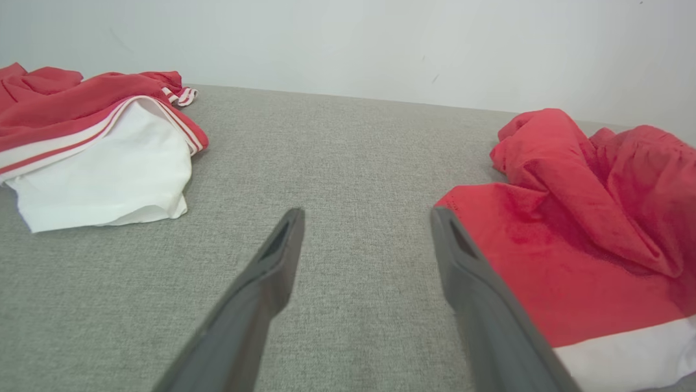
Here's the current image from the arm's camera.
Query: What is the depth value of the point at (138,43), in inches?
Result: Roughly 22.7in.
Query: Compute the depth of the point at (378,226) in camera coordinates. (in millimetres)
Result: Roughly 231mm.
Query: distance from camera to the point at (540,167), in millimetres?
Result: Roughly 238mm.
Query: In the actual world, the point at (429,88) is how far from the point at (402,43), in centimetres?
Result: Roughly 10.6cm.
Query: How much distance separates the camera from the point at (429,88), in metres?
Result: Roughly 0.651m.
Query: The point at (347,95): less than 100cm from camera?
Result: Yep.
